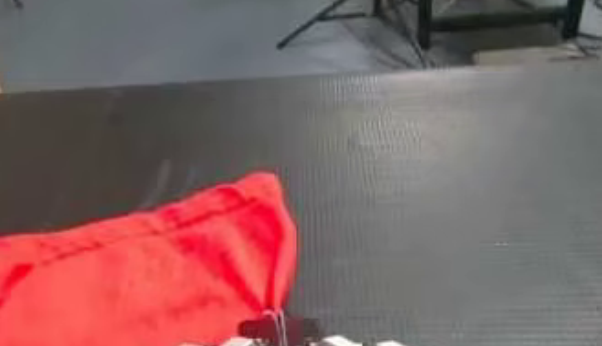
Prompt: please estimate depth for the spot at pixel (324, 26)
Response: approx. 2409 mm

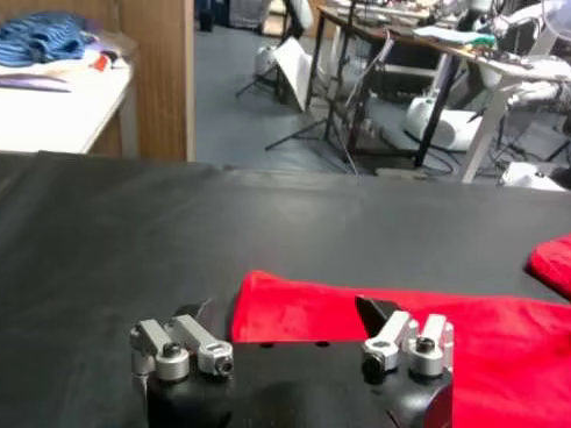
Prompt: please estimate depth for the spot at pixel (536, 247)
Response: approx. 443 mm

